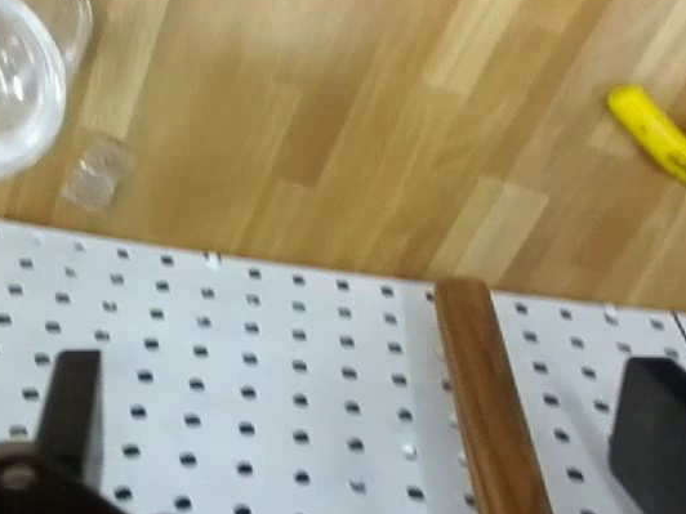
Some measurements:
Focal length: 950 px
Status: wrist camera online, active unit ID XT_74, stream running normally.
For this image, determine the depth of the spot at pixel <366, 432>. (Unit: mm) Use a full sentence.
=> The depth of the spot at pixel <366, 432> is 460 mm.
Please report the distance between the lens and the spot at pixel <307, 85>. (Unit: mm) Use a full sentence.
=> The camera is separated from the spot at pixel <307, 85> by 499 mm.
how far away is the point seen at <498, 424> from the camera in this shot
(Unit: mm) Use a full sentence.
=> The depth of the point seen at <498, 424> is 427 mm.
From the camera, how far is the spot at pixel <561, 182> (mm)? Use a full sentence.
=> Along the camera's viewing axis, the spot at pixel <561, 182> is 543 mm out.
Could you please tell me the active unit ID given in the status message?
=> The active unit ID is XT_74.
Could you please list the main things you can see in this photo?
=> Wooden surface, white perforated board, wooden bar, yellow object, clear round items, dark gripper parts
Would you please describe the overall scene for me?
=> A white board with rows of dark holes lies next to a wood-patterned surface, and a brown wooden bar rests across the board. A yellow object is at the right, and clear, rounded items are at the upper left. Dark parts that look like gripper fingers show at the lower left and right edges.
